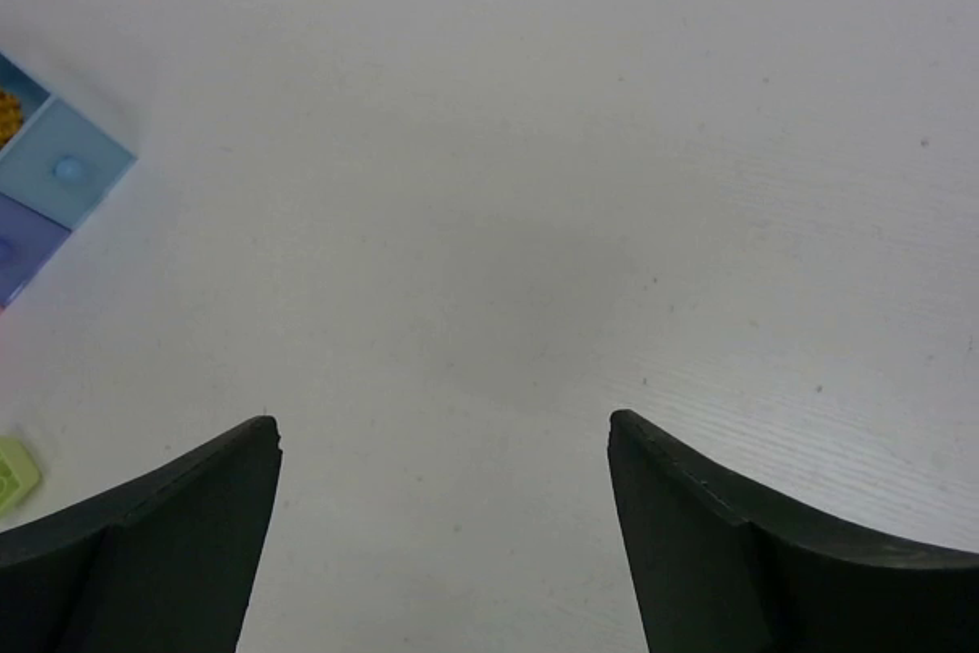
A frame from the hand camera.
Operator: Report the distance the yellow-green lego at (0, 474) lies ahead of the fingertips along the gripper's heading. I need it in centimeters.
Robot: 11.6
Operator: How far do I need to slide sideways to line up with the yellow-green lego at (0, 474)? I need it in centimeters.
Robot: 29.1 to the left
